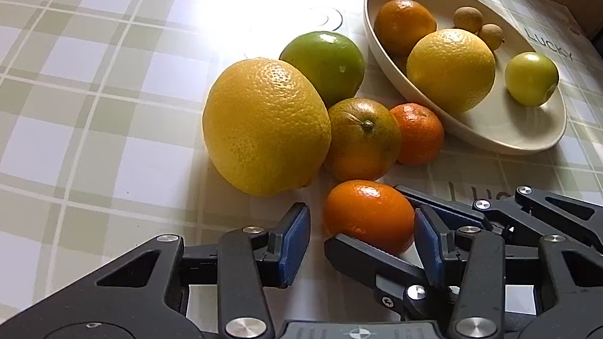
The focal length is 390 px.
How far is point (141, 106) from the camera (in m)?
0.179
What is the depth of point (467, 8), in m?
0.342
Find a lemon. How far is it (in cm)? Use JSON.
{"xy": [265, 117], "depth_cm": 14.7}
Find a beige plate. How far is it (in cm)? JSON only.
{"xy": [503, 126], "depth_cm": 29.0}
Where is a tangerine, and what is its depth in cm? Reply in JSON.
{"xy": [361, 209], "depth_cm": 14.7}
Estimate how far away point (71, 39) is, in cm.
18.1
